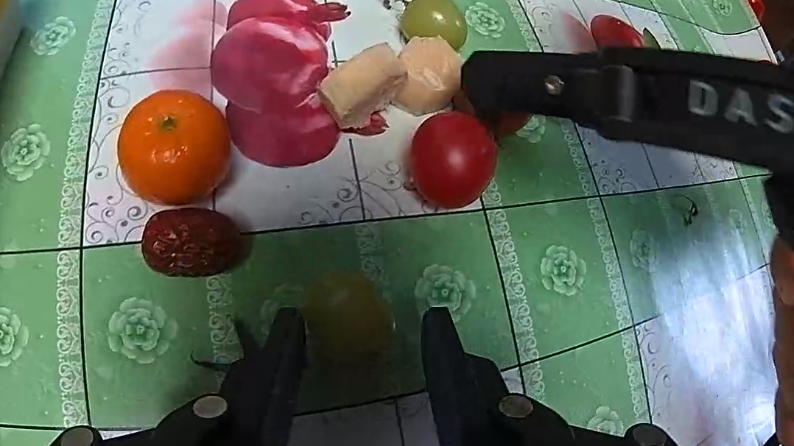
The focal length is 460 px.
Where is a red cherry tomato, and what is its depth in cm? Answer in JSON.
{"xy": [452, 157], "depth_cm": 14.2}
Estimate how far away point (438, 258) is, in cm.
15.3
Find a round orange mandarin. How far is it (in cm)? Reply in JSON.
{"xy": [172, 146], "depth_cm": 11.9}
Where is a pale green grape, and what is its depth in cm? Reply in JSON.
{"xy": [349, 314], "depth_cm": 11.7}
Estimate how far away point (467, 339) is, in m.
0.144
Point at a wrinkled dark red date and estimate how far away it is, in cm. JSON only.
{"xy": [187, 242], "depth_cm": 12.1}
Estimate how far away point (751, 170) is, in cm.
22.6
